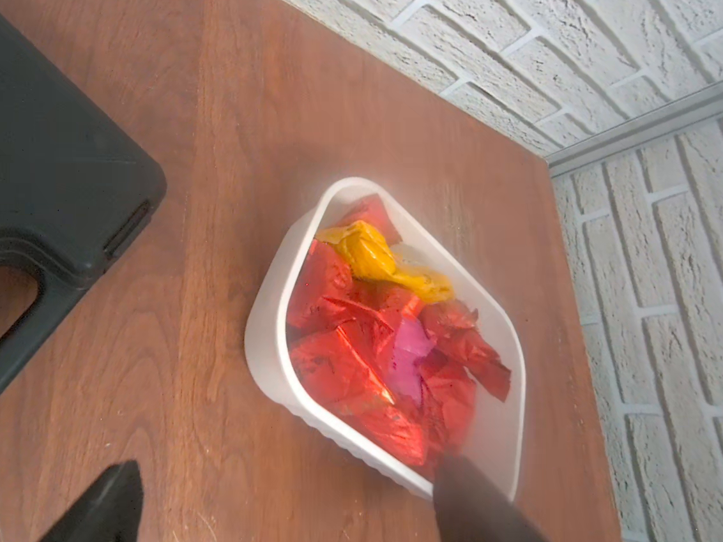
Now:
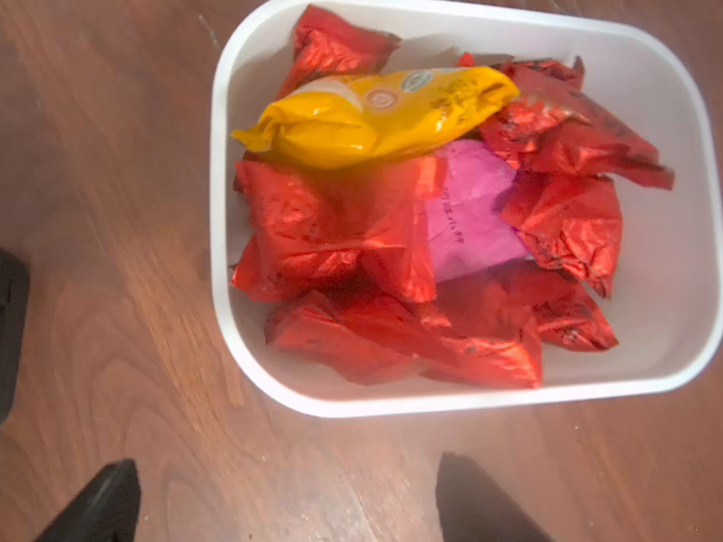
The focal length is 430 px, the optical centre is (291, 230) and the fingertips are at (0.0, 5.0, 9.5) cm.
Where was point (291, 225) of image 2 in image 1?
[337, 286]
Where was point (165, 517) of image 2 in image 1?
[122, 448]
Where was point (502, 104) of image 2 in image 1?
[446, 299]
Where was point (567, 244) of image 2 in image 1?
[442, 411]
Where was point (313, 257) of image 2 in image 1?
[342, 310]
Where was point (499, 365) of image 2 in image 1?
[403, 437]
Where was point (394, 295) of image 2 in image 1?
[369, 360]
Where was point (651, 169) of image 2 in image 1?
[503, 375]
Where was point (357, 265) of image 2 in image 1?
[358, 331]
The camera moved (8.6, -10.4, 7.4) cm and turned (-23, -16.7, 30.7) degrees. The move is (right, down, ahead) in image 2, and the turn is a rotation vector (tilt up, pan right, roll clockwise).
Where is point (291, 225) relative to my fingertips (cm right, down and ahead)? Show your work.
In image 1: (337, 286)
Lens distortion: small
Corrected for the turn = (337, 286) rotated by (23, 16.7, -30.7) degrees = (448, 42)
Shift in y = 42 - 225 = -183 px
Pixels from centre = 42 - 230 = -188 px
Depth = (focal length * move down - pixels from centre * move ahead) / shift = (430 * (-10.4) - (-188) * 7.4) / (-183) = (-4472 - (-1391.2)) / (-183) = -3080.8 / (-183) = 16.8 cm
Right of the camera = (x - centre x) * depth / focal length = (291 - 291) * 16.8 / 430 = 0.0 cm
Down from the camera = (y - centre y) * depth / focal length = (225 - 230) * 16.8 / 430 = -0.2 cm
From the fingertips = (right, down, depth) - fingertips = (0.0, -0.2, 16.8) - (0.0, 5.0, 9.5) = (0.0, -5.2, 7.3) cm
Between the fingers? no
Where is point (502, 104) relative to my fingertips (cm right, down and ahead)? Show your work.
In image 1: (446, 299)
Lens distortion: small, but non-square pixels can throw off triangulation
Estimated depth ~ 18.6 cm
Right of the camera ~ 9.2 cm
Down from the camera ~ -5.1 cm
From the fingertips = (right, down, depth) - fingertips = (9.2, -5.1, 18.6) - (0.0, 5.0, 9.5) = (9.2, -10.1, 9.1) cm
Between the fingers? no
